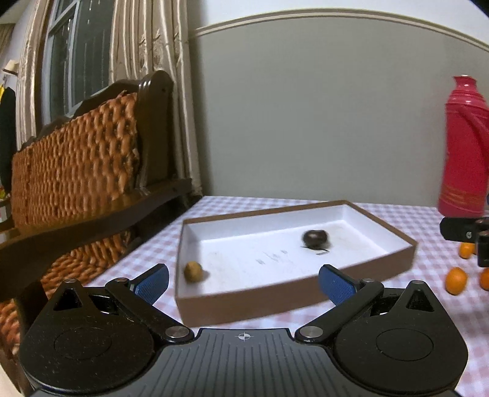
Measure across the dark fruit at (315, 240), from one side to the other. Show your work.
Real size: about 3.4 cm
Edges: (315, 229), (315, 250)
Apparent size = 250 - 229 = 21 px
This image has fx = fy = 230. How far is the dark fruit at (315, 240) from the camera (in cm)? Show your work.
Distance from the camera = focal length * real size / apparent size = 230 * 3.4 / 21 = 37.2 cm
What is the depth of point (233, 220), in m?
0.41
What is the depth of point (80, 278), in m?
0.53
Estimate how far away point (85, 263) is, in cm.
62.9
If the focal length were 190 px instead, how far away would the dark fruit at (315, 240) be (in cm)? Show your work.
Distance from the camera = focal length * real size / apparent size = 190 * 3.4 / 21 = 30.8 cm
